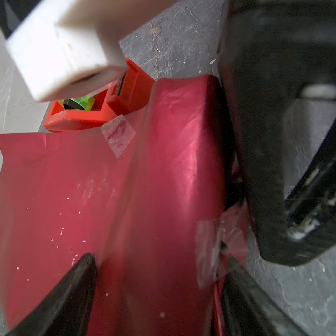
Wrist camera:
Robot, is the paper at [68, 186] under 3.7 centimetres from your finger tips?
no

